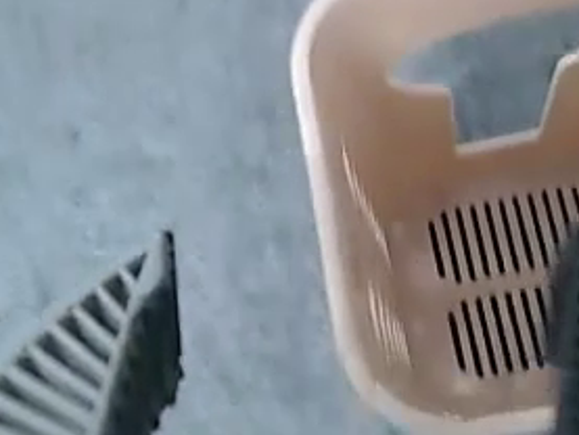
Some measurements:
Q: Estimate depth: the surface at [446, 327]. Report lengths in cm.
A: roughly 29.6 centimeters
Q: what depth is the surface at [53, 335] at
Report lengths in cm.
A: roughly 10.8 centimeters
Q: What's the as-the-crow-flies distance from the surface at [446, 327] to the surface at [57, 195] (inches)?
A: roughly 5.5 inches
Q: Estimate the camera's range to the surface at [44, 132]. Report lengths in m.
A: roughly 0.336 meters
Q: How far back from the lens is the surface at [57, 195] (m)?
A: roughly 0.329 meters
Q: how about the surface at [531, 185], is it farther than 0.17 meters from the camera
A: yes
